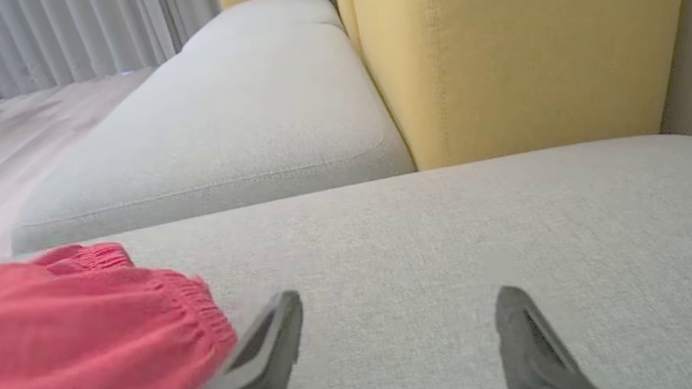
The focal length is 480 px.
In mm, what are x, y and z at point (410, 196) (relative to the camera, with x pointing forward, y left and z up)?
(424, -57, -2)

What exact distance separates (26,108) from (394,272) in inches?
146.07

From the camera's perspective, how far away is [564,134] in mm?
583

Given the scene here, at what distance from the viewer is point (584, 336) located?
239 millimetres

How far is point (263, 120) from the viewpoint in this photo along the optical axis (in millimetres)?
754

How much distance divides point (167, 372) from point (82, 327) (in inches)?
1.33

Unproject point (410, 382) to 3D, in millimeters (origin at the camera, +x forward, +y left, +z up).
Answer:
(236, -33, -97)

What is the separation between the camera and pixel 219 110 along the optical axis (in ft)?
2.716

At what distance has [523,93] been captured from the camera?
1.840 ft

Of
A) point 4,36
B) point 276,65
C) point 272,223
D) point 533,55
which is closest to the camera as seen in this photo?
point 272,223

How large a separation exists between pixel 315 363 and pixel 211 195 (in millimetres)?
432

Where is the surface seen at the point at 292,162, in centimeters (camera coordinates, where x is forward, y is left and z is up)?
(66.1, 6.9, 4.0)

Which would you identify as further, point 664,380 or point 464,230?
point 464,230

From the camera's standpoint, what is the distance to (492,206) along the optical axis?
0.379 metres

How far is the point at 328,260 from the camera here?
0.346m

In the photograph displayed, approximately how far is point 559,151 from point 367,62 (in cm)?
76.6

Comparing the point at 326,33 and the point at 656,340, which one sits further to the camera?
the point at 326,33

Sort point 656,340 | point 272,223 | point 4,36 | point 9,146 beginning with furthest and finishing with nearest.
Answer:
1. point 4,36
2. point 9,146
3. point 272,223
4. point 656,340

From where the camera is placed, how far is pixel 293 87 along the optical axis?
35.65 inches

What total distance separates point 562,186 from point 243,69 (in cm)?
84.7

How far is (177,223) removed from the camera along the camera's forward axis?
47.3 cm

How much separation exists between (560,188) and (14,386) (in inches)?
14.77
